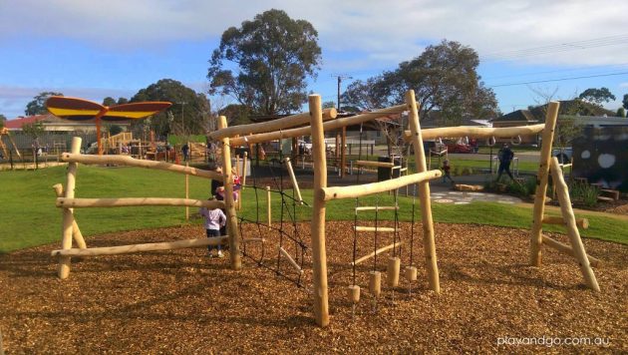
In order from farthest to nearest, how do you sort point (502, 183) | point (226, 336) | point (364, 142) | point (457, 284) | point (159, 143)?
point (364, 142), point (159, 143), point (502, 183), point (457, 284), point (226, 336)

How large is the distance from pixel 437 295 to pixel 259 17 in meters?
42.4

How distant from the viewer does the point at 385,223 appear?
9.37m

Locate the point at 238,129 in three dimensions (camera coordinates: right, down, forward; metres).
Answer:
(-0.87, -0.56, 5.30)

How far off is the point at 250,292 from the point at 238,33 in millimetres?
42467

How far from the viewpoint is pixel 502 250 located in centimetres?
719

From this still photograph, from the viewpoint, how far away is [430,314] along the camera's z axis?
453 centimetres

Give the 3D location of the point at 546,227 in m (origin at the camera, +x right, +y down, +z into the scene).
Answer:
(4.61, 1.00, 9.05)

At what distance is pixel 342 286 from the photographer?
5359 mm

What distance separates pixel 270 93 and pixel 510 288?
4095cm

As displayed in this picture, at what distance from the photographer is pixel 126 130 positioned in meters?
61.6

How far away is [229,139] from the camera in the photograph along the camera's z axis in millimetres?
6094

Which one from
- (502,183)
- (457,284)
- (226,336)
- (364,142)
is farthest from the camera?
(364,142)

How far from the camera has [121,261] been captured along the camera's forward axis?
6.45 m

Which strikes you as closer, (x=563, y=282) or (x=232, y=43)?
(x=563, y=282)

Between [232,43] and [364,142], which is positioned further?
[364,142]

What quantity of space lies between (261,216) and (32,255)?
449 centimetres

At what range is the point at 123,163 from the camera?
6.13 meters

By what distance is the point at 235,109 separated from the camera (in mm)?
47125

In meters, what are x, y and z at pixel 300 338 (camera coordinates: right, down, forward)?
(-0.12, 1.41, 4.01)

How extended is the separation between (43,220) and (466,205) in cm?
970

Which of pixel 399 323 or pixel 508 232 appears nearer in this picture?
pixel 399 323

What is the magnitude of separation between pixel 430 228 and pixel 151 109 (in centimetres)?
952
